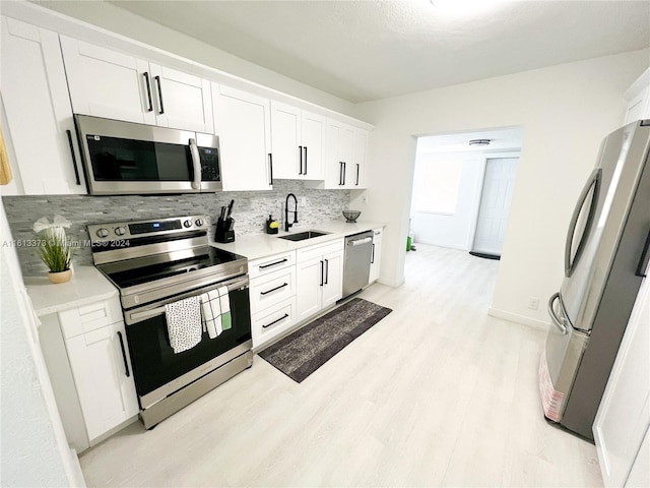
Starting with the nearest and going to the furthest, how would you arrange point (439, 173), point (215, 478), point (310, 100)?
point (215, 478), point (310, 100), point (439, 173)

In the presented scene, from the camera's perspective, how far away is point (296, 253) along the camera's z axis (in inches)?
95.0

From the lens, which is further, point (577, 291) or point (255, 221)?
point (255, 221)

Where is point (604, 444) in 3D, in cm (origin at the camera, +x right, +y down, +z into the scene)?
(152, 109, 141)

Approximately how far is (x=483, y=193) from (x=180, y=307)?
20.4 ft

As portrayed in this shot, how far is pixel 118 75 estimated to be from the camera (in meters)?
1.50

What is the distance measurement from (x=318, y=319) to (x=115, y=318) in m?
1.84

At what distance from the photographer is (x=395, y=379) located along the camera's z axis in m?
2.05

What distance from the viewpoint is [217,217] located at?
2.37 metres

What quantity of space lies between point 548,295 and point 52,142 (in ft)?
13.3

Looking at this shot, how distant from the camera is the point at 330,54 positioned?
89.2 inches

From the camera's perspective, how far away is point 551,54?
216 cm

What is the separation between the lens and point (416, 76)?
8.82 feet

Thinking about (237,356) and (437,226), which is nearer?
(237,356)

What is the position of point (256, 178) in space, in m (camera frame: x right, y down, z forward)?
(-0.60, -0.58, 2.30)

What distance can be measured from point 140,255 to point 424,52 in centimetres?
273

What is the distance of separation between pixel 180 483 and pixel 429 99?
394 centimetres

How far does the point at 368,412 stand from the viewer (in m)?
1.77

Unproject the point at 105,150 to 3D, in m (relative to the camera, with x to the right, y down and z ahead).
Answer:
(-1.23, -0.52, 1.46)

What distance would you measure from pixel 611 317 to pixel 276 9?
8.95ft

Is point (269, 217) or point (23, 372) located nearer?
point (23, 372)

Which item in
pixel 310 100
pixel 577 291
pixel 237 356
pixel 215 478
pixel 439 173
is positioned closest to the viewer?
pixel 215 478

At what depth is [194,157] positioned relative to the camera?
1.77 metres
